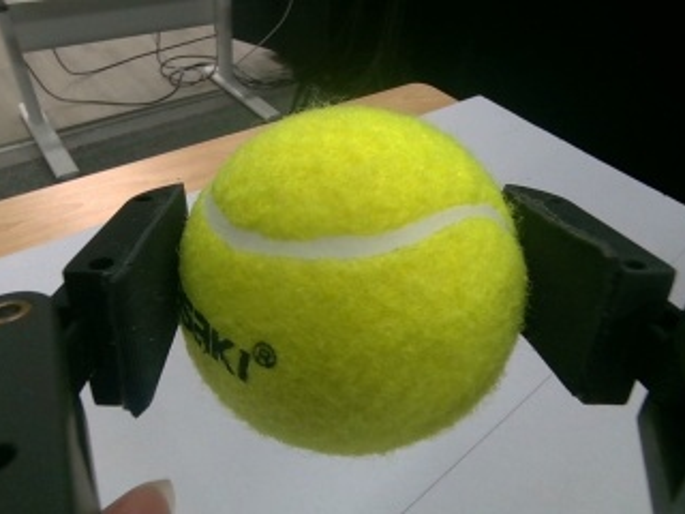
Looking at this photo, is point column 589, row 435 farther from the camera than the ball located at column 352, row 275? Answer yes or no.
yes
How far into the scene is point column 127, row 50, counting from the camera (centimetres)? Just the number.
218.3
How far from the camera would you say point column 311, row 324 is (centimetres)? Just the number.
7.7
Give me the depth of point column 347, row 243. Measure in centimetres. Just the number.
7.8
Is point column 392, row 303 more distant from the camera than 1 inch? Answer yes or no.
yes
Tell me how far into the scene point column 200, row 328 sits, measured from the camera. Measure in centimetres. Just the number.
8.9
